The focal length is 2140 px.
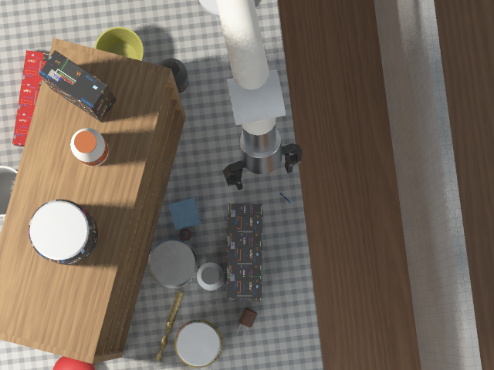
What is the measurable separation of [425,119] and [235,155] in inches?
13.77

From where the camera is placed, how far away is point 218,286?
11.761 ft

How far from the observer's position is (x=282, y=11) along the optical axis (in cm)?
464.2

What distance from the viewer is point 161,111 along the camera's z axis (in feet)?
10.47

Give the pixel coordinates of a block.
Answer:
(184, 213)

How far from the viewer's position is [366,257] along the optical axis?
15.109 feet

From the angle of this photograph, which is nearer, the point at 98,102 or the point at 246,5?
the point at 98,102

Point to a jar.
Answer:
(198, 343)

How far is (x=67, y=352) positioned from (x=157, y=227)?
72.1 centimetres

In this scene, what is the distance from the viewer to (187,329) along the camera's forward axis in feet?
11.59

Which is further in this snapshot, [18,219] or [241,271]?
[241,271]

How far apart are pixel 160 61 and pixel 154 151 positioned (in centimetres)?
55.2

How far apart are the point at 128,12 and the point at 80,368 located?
0.62 m

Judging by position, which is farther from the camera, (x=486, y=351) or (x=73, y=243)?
(x=486, y=351)

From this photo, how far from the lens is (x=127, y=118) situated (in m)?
3.02

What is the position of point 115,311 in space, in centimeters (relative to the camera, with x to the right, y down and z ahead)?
(-20.5, 19.7, 333.8)

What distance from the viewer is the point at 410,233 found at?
442.8cm

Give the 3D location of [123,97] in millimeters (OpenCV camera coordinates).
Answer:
(-175, -124, 3022)

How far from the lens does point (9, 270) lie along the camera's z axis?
3006mm
